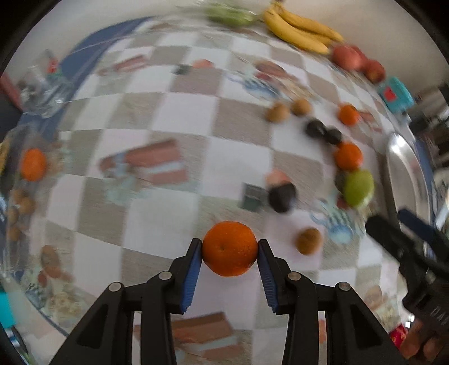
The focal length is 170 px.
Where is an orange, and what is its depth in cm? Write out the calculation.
Location: (229, 243)
Opposite edges: (229, 221), (229, 276)
Span in pixels = 276 - 221 = 55 px
Actual span ~ 3.7 cm
Depth = focal length * actual span / span in pixels = 170 * 3.7 / 55 = 11.4 cm
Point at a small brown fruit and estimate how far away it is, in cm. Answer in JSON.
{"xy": [279, 112], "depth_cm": 16.8}
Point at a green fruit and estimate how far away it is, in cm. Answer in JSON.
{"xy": [359, 186], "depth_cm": 14.9}
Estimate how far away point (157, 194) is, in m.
0.15
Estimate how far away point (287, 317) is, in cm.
13.8
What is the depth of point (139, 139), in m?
0.16
